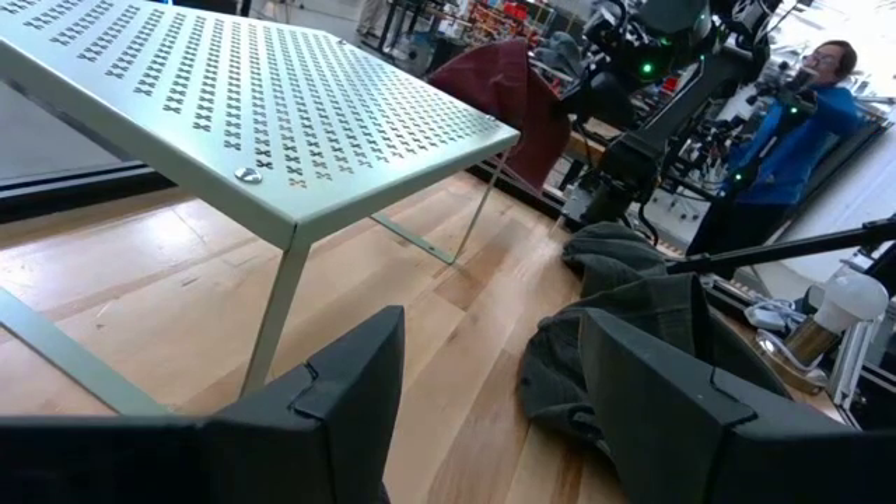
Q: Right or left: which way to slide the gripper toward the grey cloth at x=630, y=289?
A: Right
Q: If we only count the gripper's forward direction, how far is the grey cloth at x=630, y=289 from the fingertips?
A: 29.3 cm
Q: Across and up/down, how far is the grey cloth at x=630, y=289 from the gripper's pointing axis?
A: 15.8 cm right, 11.9 cm down
